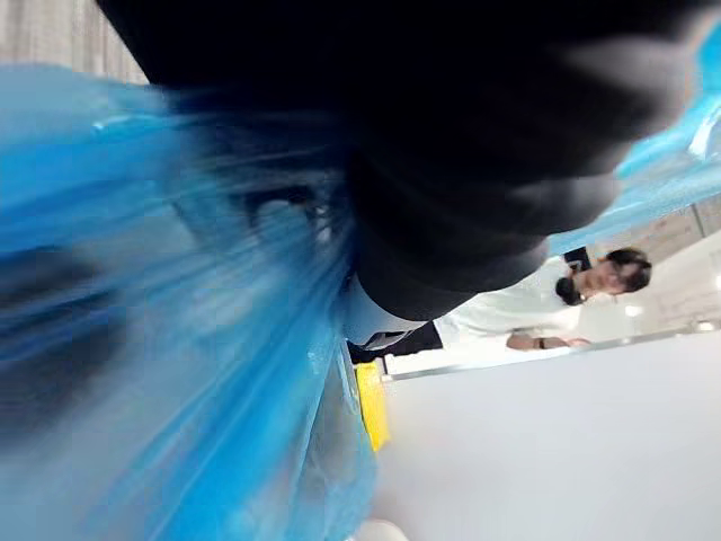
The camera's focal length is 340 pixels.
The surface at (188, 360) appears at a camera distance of 115 millimetres.
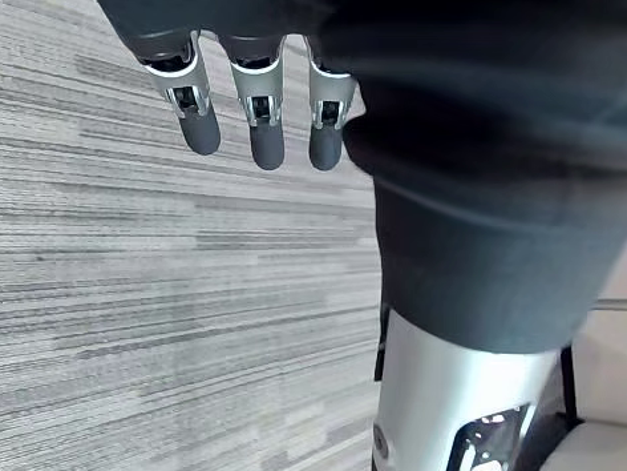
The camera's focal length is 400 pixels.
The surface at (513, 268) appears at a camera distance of 61 millimetres.
